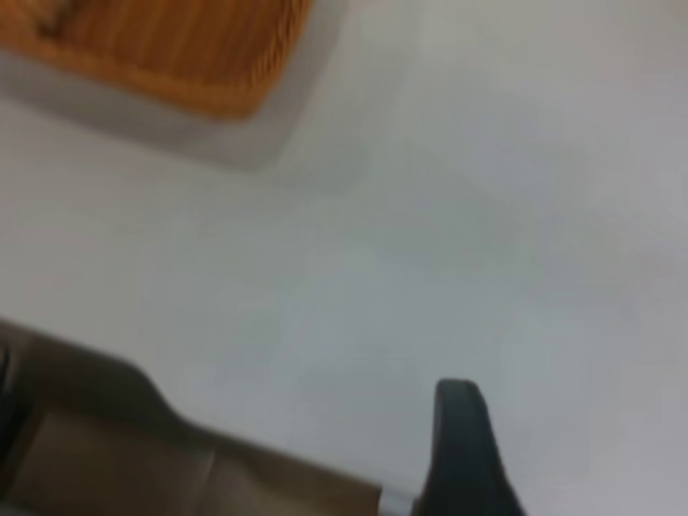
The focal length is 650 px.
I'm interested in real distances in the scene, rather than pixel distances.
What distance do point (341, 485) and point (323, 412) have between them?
0.051 metres

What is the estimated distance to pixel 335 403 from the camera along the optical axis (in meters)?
0.447

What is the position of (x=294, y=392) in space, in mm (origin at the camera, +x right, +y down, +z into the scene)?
(-30, 88, 447)

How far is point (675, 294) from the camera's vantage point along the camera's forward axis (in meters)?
0.491

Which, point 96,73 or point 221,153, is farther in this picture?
point 221,153

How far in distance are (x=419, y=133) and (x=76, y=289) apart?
278 millimetres

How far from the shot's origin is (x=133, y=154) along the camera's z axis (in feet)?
1.600

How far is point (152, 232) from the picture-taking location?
47.2cm

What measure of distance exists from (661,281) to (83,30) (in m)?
0.474

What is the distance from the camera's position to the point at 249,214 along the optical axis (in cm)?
48.2

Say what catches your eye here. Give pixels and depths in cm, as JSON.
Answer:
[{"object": "basket", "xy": [173, 48], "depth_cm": 49.8}]

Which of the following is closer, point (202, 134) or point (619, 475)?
point (619, 475)

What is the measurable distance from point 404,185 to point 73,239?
244 mm

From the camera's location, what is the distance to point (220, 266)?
1.537 feet

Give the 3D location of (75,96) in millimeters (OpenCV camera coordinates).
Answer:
(-197, -126, 497)

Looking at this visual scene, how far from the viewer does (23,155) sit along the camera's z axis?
480 mm

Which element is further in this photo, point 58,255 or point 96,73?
point 58,255

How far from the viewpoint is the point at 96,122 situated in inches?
19.38
